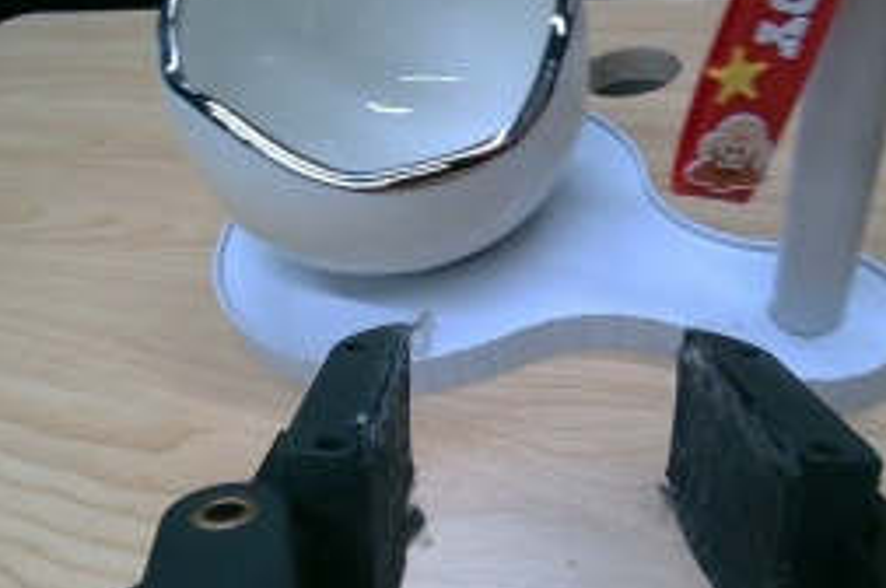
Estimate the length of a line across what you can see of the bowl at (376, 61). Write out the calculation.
Physical size ≈ 12.0 cm
Edges: (169, 108), (583, 108)
Apparent size = 583 - 169 = 414 px
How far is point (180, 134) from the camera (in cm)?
22.7
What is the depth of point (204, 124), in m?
0.210
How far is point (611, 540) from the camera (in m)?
0.196
